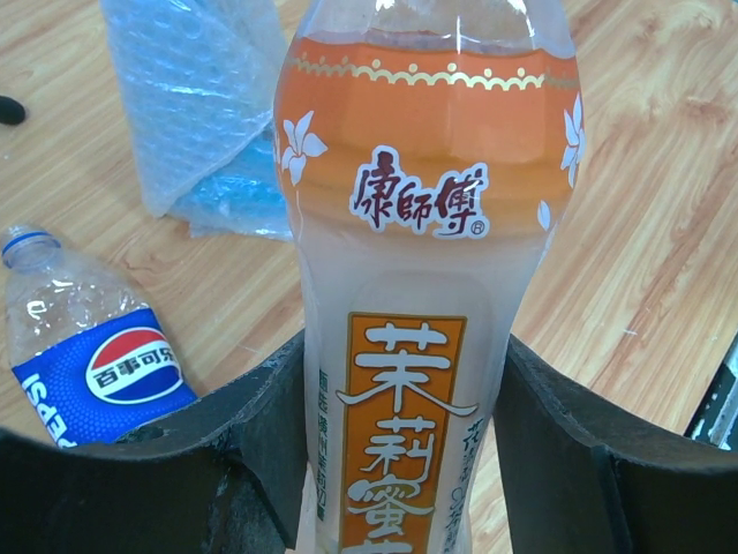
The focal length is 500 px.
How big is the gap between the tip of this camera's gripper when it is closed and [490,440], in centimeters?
20.3

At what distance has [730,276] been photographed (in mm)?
367

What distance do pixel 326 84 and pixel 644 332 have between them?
0.346m

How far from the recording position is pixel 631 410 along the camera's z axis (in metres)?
0.327

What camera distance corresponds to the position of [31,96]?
40.9cm

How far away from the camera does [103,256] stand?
36.1cm

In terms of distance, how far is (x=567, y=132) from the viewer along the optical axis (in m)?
0.084

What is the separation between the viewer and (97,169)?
0.386 meters

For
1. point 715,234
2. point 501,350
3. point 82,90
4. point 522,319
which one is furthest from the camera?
point 82,90

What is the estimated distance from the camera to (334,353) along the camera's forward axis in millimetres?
100

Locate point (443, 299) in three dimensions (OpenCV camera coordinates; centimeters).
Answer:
(1.4, 0.4, 9.1)

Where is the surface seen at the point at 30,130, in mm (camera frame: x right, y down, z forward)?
(-255, -110, 397)

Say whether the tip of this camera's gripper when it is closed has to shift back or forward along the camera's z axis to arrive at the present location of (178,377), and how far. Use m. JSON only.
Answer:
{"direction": "forward", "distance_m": 0.152}

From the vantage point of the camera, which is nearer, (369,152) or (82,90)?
(369,152)

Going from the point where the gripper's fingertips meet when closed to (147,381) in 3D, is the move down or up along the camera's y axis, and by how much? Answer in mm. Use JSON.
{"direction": "down", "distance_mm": 40}

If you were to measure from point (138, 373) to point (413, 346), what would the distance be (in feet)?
0.797

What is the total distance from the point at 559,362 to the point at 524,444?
10.00 inches

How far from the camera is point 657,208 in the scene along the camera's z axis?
1.276ft

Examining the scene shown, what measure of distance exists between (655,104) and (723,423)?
280 mm

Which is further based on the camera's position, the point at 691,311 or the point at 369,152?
the point at 691,311

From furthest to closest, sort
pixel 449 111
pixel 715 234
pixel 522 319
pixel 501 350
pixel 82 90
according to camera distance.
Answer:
pixel 82 90 > pixel 715 234 > pixel 522 319 > pixel 501 350 > pixel 449 111

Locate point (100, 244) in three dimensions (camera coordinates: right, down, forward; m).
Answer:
(-0.187, -0.023, 0.364)

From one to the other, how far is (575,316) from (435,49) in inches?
12.39

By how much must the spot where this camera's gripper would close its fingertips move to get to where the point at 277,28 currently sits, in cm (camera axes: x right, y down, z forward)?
(-6.3, -15.9, 13.8)

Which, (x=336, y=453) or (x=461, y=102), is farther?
(x=336, y=453)

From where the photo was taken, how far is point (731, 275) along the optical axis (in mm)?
367

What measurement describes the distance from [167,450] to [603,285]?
0.359 metres
